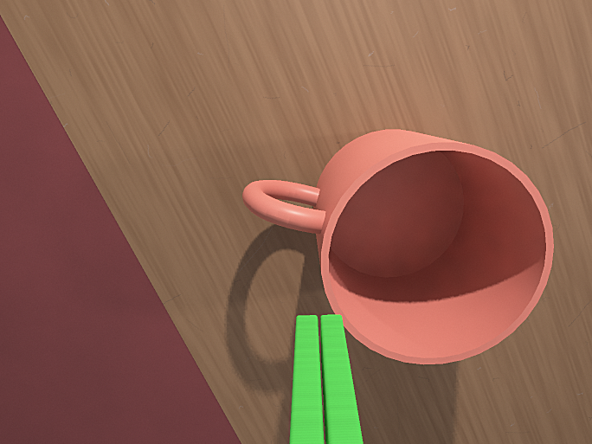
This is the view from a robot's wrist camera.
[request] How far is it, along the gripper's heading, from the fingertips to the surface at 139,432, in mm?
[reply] 134 mm or so.
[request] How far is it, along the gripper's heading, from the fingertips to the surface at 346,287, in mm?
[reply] 86 mm or so.
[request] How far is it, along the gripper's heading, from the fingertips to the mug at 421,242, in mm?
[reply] 132 mm or so.
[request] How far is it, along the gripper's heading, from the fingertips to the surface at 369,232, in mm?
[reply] 131 mm or so.
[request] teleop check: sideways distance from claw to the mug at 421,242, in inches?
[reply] Roughly 2.5 in to the right for the mug at 421,242.
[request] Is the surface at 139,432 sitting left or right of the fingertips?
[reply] I'd say left.
